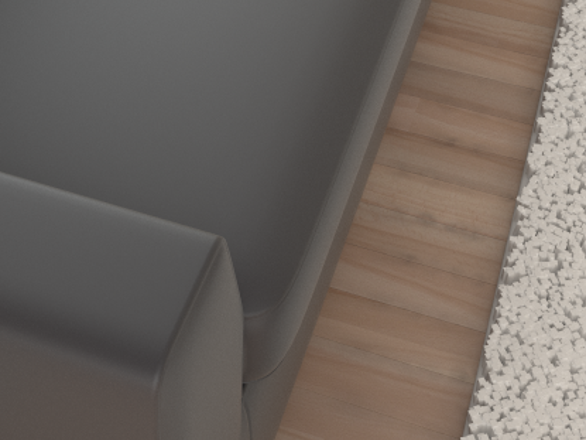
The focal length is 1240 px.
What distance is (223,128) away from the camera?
137 cm

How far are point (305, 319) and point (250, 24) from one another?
361 mm

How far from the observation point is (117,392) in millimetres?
988

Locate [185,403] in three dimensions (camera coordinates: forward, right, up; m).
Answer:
(1.03, -0.09, -0.14)

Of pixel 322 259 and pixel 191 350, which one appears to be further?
pixel 322 259

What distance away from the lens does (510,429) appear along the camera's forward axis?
66.1 inches

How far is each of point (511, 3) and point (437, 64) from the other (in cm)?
23

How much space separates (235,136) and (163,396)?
441mm

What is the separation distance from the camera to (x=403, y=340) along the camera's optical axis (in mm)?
1796

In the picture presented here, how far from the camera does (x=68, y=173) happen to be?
1.32 metres

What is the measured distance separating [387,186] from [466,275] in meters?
0.19

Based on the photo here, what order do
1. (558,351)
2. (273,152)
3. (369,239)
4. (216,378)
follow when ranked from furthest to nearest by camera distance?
(369,239) → (558,351) → (273,152) → (216,378)

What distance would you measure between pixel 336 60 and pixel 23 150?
382 mm

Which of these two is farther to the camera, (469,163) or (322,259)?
(469,163)

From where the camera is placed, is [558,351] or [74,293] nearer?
[74,293]

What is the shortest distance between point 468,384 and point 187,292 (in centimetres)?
82

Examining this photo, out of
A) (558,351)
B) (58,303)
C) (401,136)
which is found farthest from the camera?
(401,136)

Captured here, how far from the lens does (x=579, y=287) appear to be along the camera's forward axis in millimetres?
1826

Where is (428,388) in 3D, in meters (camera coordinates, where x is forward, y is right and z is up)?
(1.75, 0.18, -0.22)

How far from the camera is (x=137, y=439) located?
1.02 meters

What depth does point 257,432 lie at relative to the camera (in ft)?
4.66

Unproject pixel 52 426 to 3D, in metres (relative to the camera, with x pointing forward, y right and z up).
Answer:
(1.05, -0.20, -0.16)

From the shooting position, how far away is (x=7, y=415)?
3.50 feet
